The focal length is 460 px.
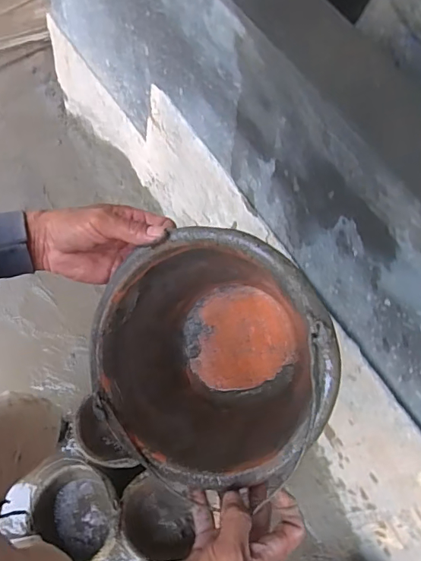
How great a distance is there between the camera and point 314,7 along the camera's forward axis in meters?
0.851

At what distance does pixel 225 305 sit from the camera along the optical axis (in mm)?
603

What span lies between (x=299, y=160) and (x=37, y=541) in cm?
83.1

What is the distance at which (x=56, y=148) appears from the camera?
1903 millimetres

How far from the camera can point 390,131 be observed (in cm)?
71.2

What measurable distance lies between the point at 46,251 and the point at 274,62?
517 mm

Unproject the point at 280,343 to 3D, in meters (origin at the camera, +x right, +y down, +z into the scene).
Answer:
(0.085, 0.083, 0.584)

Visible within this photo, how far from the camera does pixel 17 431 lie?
0.683 meters

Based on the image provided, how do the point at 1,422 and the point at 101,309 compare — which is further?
the point at 1,422

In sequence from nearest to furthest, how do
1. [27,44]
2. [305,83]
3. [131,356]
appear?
[131,356]
[305,83]
[27,44]

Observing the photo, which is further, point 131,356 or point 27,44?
point 27,44

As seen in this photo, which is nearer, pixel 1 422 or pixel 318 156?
pixel 1 422

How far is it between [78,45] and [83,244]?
1.339m

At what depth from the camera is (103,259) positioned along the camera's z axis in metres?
0.493

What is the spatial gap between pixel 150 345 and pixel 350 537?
36.83 inches

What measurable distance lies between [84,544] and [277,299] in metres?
0.970

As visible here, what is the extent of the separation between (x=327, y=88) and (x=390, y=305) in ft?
1.154

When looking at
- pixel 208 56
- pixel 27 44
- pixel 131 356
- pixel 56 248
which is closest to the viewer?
pixel 56 248

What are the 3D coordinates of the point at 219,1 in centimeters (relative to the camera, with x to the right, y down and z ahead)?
(1.1, -46.0, 85.2)

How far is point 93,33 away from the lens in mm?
1422

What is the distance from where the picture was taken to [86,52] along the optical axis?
1.540 m

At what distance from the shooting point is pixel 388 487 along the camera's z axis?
0.965 metres

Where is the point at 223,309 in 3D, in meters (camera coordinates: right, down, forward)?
(0.014, 0.042, 0.605)
